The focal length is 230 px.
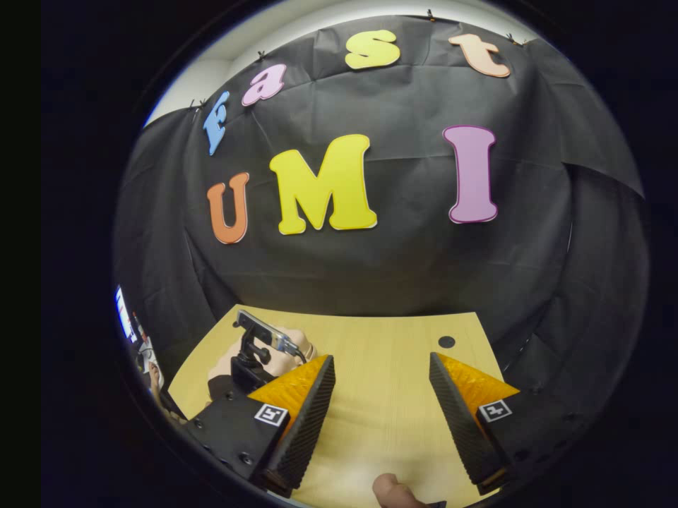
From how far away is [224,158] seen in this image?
0.831 metres

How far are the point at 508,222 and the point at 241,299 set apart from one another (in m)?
1.155

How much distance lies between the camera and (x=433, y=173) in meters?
0.592

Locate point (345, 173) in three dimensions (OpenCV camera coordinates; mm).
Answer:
(13, -280, 670)

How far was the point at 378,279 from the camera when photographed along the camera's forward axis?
0.764 m

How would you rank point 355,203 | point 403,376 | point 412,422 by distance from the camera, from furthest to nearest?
point 355,203 → point 403,376 → point 412,422

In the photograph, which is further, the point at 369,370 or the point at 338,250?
the point at 338,250

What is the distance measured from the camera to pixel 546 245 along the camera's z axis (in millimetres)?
563

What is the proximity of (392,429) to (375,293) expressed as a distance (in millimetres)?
516

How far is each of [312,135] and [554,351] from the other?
1.383 meters

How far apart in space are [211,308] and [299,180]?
0.953 m

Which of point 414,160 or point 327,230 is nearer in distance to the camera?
point 414,160

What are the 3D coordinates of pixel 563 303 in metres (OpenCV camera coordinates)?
(0.910, 0.204, 0.592)

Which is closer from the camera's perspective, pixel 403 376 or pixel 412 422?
pixel 412 422

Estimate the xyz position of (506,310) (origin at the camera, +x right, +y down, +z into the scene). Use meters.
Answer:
(0.627, 0.233, 0.684)

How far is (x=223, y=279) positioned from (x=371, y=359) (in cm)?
80.8

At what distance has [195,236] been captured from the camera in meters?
1.029

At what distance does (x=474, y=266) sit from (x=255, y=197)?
83.0 centimetres

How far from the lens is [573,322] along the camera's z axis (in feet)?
1.711

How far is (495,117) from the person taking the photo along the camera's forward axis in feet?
1.549

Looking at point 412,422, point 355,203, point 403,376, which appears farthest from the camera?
point 355,203

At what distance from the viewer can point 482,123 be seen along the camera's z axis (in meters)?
0.494

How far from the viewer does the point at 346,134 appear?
62.9 centimetres
